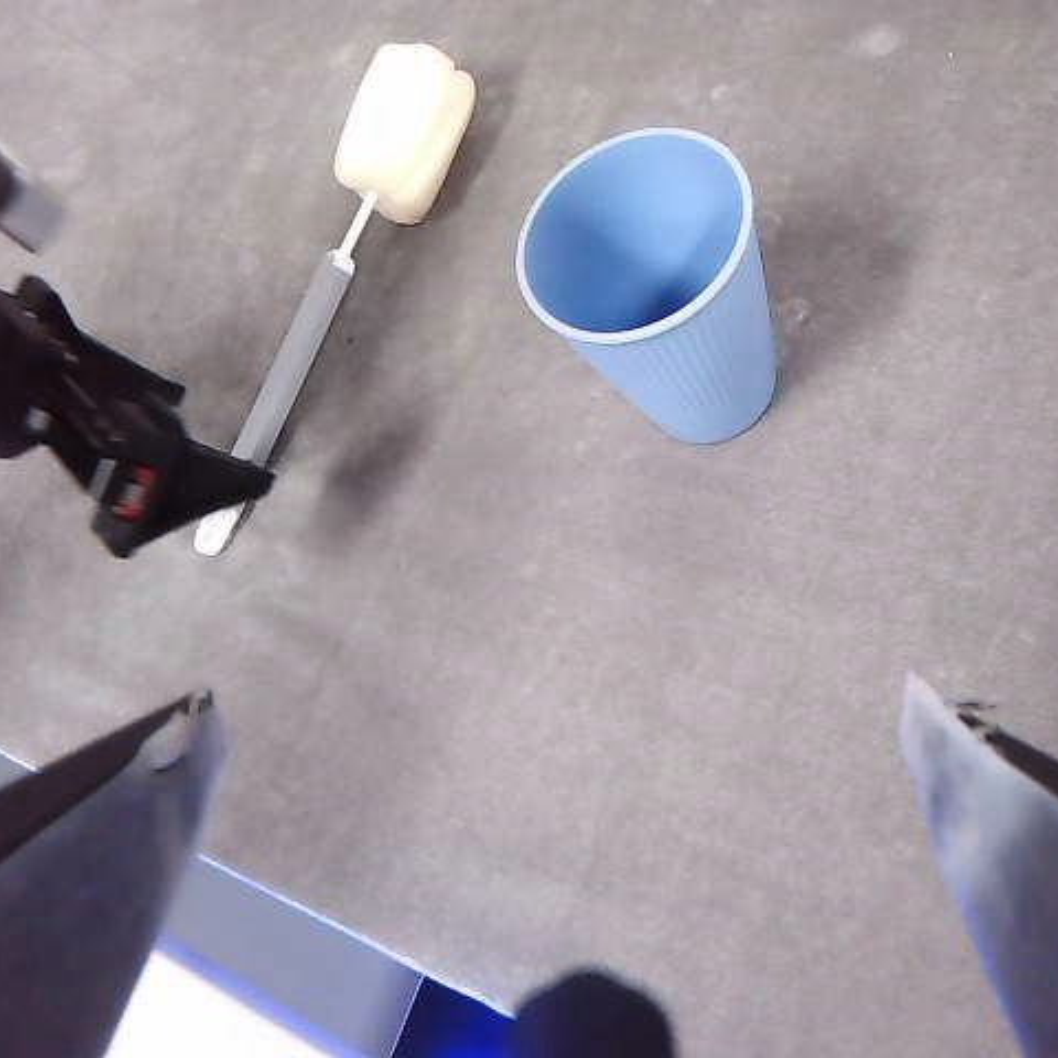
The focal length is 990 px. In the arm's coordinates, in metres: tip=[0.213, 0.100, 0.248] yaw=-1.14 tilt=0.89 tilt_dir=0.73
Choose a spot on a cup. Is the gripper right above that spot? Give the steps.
Cup: at (653, 285)
Going straight down, the gripper lands at: (811, 905)
Error right in the picture ≈ -0.034 m
Error up in the picture ≈ 0.235 m
Picture right, in the arm's axes = (cos(yaw), sin(yaw)) = (cos(-1.14), sin(-1.14)) = (0.418, -0.909)
Picture up, in the arm's axes = (-sin(yaw), cos(yaw)) = (0.909, 0.418)
Move = error right × picture right + error up × picture up = -0.034 × (0.418, -0.909) + 0.235 × (0.909, 0.418) = (0.199, 0.129) m
Goal = tip + move = (0.213, 0.100) + (0.199, 0.129) = (0.412, 0.229) m
Length of the move = √(0.199² + 0.129²) = 0.237 m
Lined up (within 0.02 m)? 0.237 ≥ 0.02, so no
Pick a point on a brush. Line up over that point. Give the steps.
Brush: at (325, 309)
Going straight down, the gripper lands at: (811, 905)
Error right in the picture ≈ -0.211 m
Error up in the picture ≈ 0.286 m
Picture right, in the arm's axes = (cos(yaw), sin(yaw)) = (cos(-1.14), sin(-1.14)) = (0.418, -0.909)
Picture up, in the arm's axes = (-sin(yaw), cos(yaw)) = (0.909, 0.418)
Move = error right × picture right + error up × picture up = -0.211 × (0.418, -0.909) + 0.286 × (0.909, 0.418) = (0.172, 0.311) m
Goal = tip + move = (0.213, 0.100) + (0.172, 0.311) = (0.385, 0.411) m
Length of the move = √(0.172² + 0.311²) = 0.355 m
Lined up already (within 0.02 m)? 0.355 ≥ 0.02, so no
